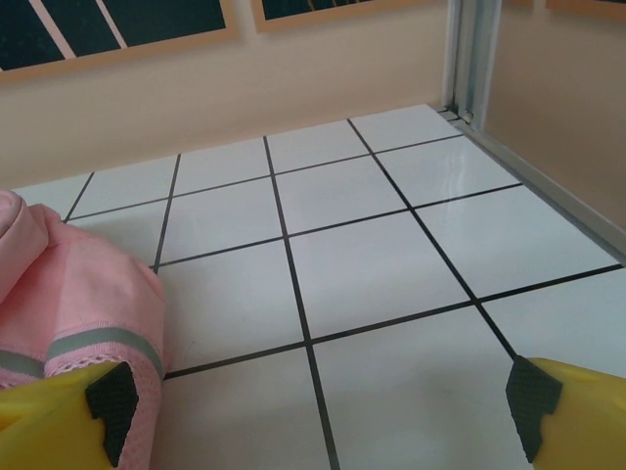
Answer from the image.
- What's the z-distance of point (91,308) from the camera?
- 7.0 inches
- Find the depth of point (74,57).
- 15.7 inches
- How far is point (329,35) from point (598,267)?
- 13.9 inches
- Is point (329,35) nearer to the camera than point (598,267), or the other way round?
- point (598,267)
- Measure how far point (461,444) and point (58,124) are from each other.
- 19.3 inches
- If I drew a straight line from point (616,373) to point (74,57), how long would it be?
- 20.3 inches
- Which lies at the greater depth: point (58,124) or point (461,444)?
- point (58,124)
